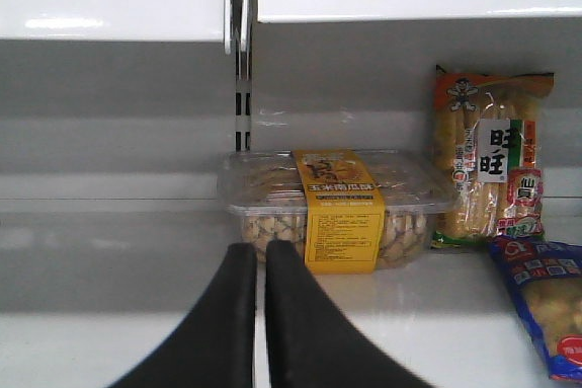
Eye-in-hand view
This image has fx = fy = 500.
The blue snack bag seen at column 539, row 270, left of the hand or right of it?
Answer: right
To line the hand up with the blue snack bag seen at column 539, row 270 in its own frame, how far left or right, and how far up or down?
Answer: 26.2cm to the right, 19.6cm down
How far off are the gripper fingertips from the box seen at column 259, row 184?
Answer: ~39.4cm
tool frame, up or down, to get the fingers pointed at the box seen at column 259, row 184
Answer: down
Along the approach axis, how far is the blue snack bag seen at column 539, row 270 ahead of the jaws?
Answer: ~28.8cm
